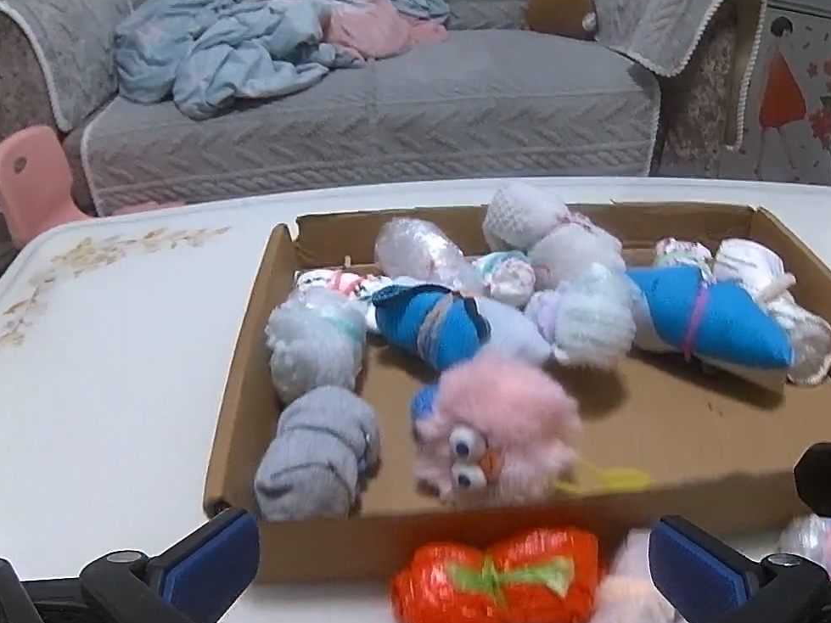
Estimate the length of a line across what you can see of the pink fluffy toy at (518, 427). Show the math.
Actual size ~ 6.8 cm
Endpoints: (413, 431), (581, 425)
Apparent size = sqrt((581 - 413)**2 + (431 - 425)**2) = 168 px
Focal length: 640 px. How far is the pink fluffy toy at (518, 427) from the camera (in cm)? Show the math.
Distance = focal length * actual size / apparent size = 640 * 6.8 / 168 = 25.9 cm
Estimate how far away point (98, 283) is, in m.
0.43
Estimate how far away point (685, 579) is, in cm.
12.2
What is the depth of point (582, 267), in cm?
34.1
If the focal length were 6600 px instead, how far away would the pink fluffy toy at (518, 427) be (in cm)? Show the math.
Distance = focal length * actual size / apparent size = 6600 * 6.8 / 168 = 267.1 cm
